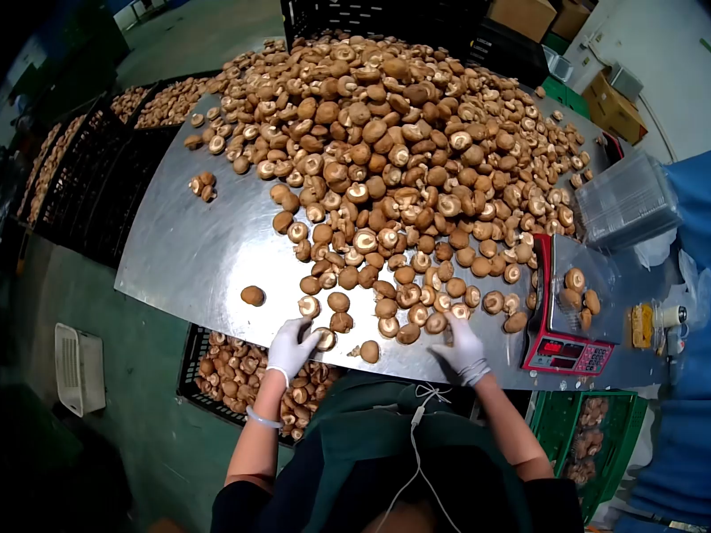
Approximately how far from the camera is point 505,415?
35.3cm

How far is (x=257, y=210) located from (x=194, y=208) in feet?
0.62

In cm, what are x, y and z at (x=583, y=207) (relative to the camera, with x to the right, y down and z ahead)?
(62.8, -17.2, 55.1)

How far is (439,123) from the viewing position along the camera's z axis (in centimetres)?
55.1

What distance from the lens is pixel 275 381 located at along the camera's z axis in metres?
0.41

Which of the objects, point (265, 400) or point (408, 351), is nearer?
point (265, 400)

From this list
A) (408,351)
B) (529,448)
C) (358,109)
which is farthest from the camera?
(408,351)

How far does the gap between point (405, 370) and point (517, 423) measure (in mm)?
249

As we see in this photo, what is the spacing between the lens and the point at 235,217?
0.61 m

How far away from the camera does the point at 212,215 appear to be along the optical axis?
2.028 feet

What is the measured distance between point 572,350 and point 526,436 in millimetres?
286

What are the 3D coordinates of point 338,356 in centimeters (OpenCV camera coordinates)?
(-3.6, 18.1, 53.2)

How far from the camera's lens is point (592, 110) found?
1190mm

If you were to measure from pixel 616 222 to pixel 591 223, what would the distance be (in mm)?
85

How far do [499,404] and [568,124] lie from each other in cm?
106.4

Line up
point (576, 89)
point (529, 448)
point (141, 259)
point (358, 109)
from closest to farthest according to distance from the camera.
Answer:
1. point (529, 448)
2. point (358, 109)
3. point (141, 259)
4. point (576, 89)

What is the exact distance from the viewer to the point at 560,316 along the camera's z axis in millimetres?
438

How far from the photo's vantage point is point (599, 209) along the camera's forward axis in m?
0.50

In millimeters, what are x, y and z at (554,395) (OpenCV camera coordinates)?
(653, 431, 653)

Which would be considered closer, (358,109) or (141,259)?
(358,109)

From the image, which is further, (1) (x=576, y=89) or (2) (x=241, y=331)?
(1) (x=576, y=89)

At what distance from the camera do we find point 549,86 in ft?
3.94

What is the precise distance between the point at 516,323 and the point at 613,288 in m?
0.30
